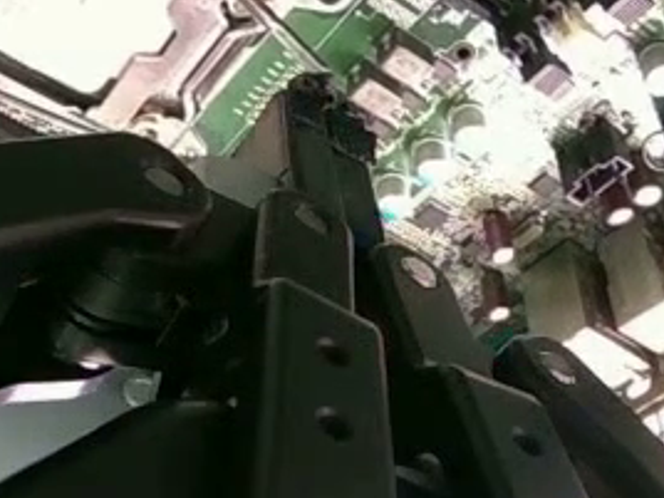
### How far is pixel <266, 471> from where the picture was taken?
Somewhere near 74mm.

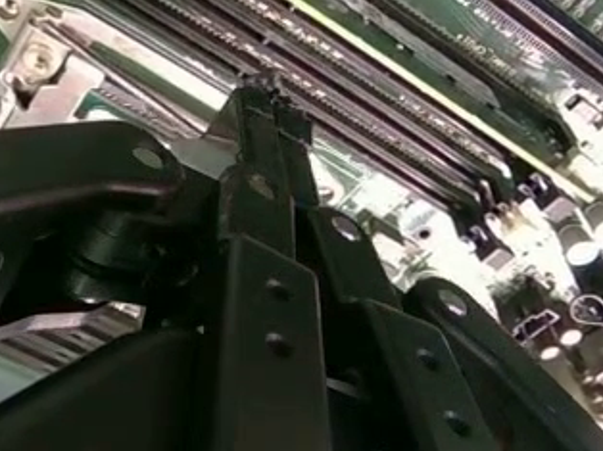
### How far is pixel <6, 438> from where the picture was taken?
Somewhere near 65mm.

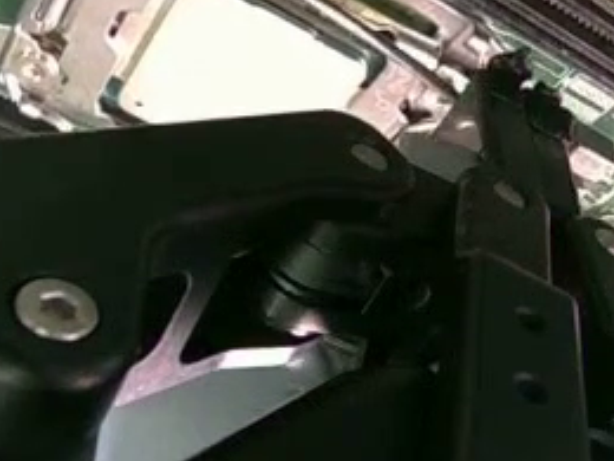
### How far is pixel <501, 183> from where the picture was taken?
Somewhere near 120mm.

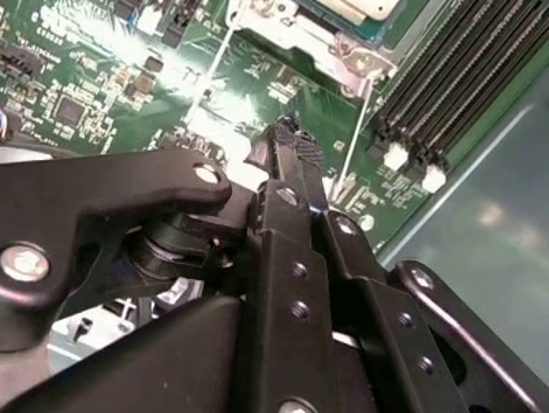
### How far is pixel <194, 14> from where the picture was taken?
Somewhere near 212mm.

